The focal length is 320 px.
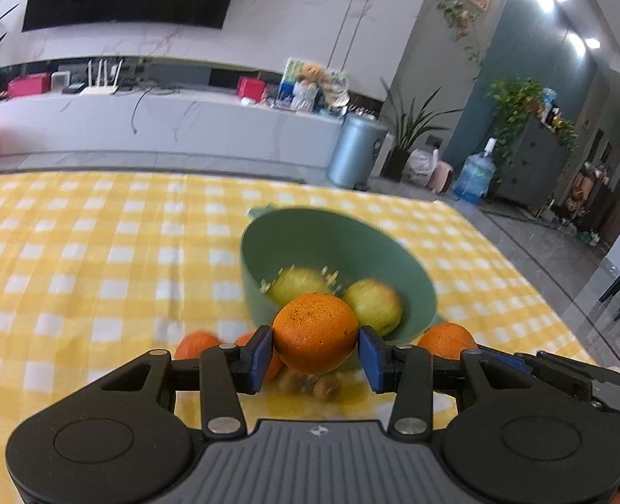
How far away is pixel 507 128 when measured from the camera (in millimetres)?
2280

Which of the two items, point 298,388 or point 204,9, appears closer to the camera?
point 298,388

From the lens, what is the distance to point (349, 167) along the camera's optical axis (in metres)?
1.694

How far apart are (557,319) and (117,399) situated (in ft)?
2.295

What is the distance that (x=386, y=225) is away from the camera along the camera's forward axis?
565 millimetres

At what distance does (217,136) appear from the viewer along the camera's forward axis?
1.555 m

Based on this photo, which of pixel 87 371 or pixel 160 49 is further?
pixel 160 49

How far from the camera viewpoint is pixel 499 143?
2.383 meters

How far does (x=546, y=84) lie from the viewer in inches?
89.59

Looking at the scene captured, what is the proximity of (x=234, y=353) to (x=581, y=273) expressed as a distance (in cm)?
335.7

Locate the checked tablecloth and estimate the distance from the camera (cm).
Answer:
(83, 246), 30.8 cm

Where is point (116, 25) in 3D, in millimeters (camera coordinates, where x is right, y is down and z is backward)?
(-1046, -1218, -1131)

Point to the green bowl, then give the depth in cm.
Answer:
(317, 237), 37.2 cm

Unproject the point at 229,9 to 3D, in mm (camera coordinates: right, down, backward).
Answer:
(-447, -1328, -1322)

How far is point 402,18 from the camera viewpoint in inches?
63.86

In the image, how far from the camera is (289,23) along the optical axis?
148.5 cm

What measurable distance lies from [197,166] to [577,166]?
16.012ft

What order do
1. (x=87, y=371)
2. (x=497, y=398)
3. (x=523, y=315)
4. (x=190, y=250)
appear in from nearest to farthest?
(x=497, y=398), (x=87, y=371), (x=190, y=250), (x=523, y=315)

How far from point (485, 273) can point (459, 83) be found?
7.365 feet
